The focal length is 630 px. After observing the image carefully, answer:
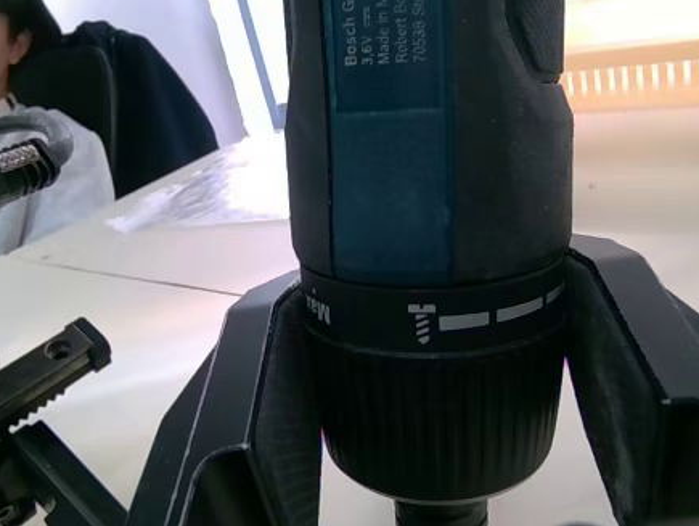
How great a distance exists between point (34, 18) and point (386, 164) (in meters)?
1.04

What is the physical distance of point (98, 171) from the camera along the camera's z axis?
0.83 m

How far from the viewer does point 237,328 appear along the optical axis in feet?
0.26

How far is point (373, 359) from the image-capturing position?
0.256ft

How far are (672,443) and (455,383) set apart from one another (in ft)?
0.08

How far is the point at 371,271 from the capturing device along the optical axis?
7.5 centimetres

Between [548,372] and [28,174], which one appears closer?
[548,372]

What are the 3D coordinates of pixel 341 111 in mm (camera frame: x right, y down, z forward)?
(-1, -17, 71)

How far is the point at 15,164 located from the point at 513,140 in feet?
0.35

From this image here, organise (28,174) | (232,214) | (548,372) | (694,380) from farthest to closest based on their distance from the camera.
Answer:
(232,214) → (28,174) → (548,372) → (694,380)

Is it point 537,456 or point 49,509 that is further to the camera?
point 49,509

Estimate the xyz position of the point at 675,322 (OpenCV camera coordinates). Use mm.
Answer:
(35, 6, 66)

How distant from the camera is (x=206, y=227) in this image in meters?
0.55

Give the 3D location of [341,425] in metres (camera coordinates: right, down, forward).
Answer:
(-0.001, 0.022, 0.087)

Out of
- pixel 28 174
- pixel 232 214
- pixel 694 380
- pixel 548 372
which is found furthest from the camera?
pixel 232 214

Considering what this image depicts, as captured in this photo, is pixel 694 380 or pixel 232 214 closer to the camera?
pixel 694 380

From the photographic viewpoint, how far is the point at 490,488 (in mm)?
86

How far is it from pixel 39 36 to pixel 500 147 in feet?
3.47

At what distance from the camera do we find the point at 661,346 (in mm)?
63

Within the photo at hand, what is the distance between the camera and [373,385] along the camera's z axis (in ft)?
0.26

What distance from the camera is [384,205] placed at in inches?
2.83
